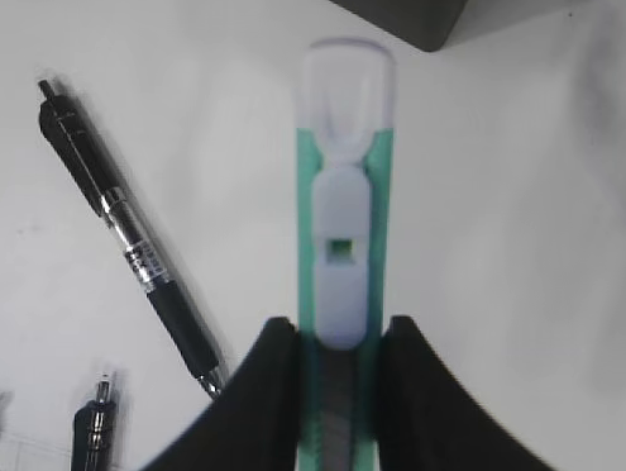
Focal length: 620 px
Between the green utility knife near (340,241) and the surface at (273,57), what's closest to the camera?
the green utility knife near (340,241)

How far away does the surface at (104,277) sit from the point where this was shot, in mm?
258 millimeters

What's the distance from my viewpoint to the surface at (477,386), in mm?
237 millimeters

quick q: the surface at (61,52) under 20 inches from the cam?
yes

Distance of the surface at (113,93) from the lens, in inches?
9.8 inches

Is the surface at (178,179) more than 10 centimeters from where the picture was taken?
yes

